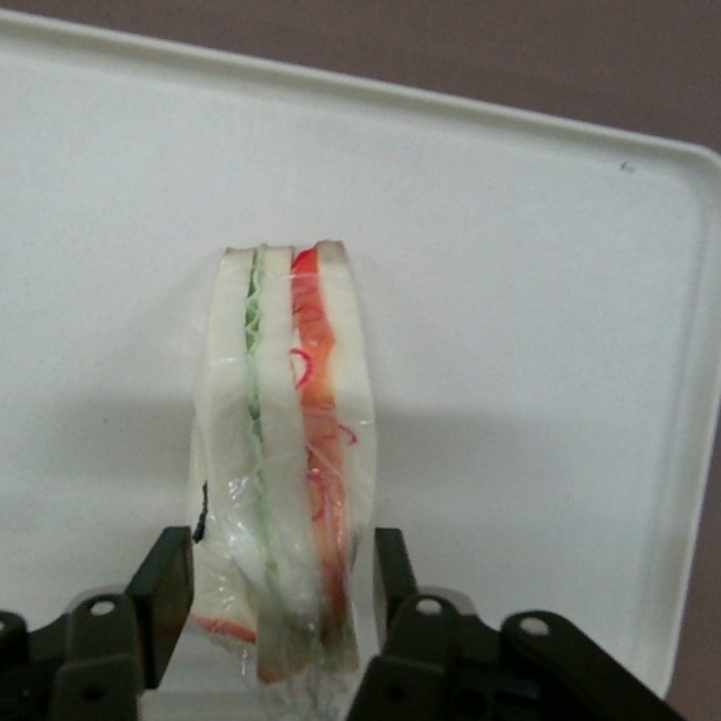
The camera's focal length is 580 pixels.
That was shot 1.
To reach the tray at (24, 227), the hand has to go left.
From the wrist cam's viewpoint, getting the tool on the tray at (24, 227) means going up.
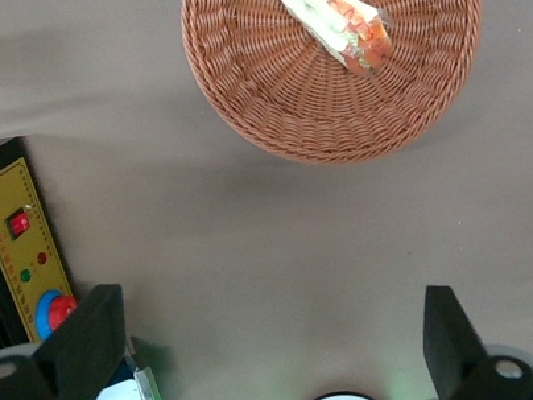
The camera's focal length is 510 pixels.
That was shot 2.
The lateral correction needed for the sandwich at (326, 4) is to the right.
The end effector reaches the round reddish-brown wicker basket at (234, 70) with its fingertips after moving 74 mm left, 50 mm up and 402 mm forward.
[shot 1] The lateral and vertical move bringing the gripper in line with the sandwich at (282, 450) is 0 mm left and 30 mm up.
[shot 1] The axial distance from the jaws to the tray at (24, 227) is 62 mm.
